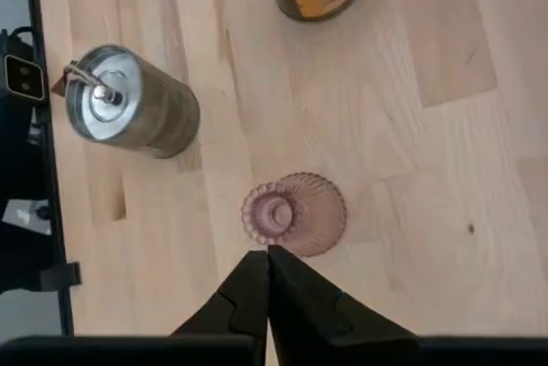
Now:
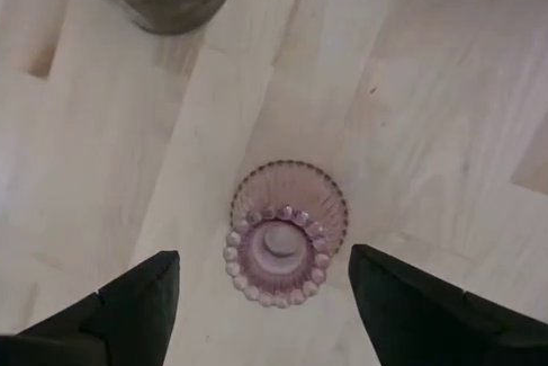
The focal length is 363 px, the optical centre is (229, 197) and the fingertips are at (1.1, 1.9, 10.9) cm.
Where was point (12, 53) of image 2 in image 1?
[102, 213]
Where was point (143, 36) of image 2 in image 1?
[167, 162]
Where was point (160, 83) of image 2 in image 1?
[188, 181]
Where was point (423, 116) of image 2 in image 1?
[344, 105]
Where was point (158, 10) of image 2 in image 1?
[166, 141]
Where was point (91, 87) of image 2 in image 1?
[152, 206]
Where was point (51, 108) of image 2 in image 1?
[135, 233]
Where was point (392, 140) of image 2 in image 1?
[335, 129]
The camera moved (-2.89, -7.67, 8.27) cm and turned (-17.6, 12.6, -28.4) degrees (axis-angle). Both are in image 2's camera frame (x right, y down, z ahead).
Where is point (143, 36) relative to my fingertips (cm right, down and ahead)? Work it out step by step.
Match in image 1: (167, 162)
Lens distortion: small
Without the rotation = (167, 162) rotated by (17.6, -12.6, 28.4) degrees = (132, -12)
Disparity in y = -12 − 36 = -48 px
Pixels from centre = -12 − 197 = -209 px
Depth = (focal length × move down − pixels from centre × move ahead) / disparity = (363 × (-7.67) − (-209) × 8.27) / (-48) = (-2784.21 − (-1728.43)) / (-48) = -1055.78 / (-48) = 22.0 cm
Right of the camera = (x − centre x) × depth / focal length = (143 − 229) × 22.0 / 363 = -5.2 cm
Down from the camera = (y − centre y) × depth / focal length = (36 − 197) × 22.0 / 363 = -9.8 cm
From the fingertips = (right, down, depth) − fingertips = (-5.2, -9.8, 22.0) − (1.1, 1.9, 10.9) = (-6.3, -11.7, 11.1) cm
If I closed now, would that point be between the fingertips? no
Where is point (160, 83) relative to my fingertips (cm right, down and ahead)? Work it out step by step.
Match in image 1: (188, 181)
Lens distortion: small
Without the rotation = (188, 181) rotated by (17.6, -12.6, 28.4) degrees = (144, 23)
Disparity in y = 23 − 83 = -60 px
Pixels from centre = 23 − 197 = -174 px
Depth = (focal length × move down − pixels from centre × move ahead) / disparity = (363 × (-7.67) − (-174) × 8.27) / (-60) = (-2784.21 − (-1438.98)) / (-60) = -1345.23 / (-60) = 22.4 cm
Right of the camera = (x − centre x) × depth / focal length = (160 − 229) × 22.4 / 363 = -4.3 cm
Down from the camera = (y − centre y) × depth / focal length = (83 − 197) × 22.4 / 363 = -7.0 cm
From the fingertips = (right, down, depth) − fingertips = (-4.3, -7.0, 22.4) − (1.1, 1.9, 10.9) = (-5.4, -8.9, 11.5) cm
If I closed now, would that point be between the fingertips? no
